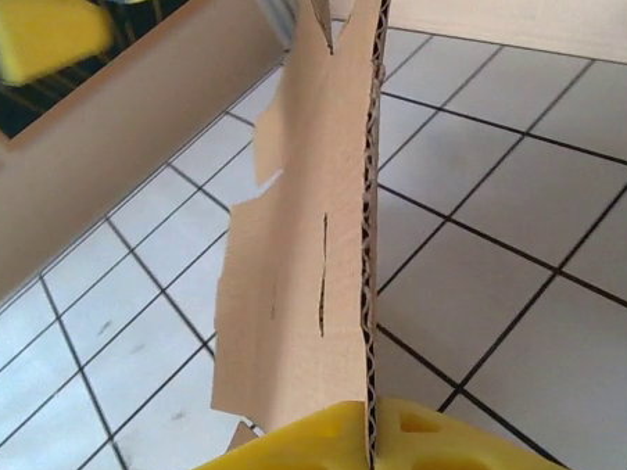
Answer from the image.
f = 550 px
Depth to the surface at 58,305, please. ~24.1 inches
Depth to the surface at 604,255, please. ~13.2 inches
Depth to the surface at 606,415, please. ~10.9 inches
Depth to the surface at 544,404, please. ~11.7 inches
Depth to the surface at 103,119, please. ~29.3 inches
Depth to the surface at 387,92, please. ~22.6 inches
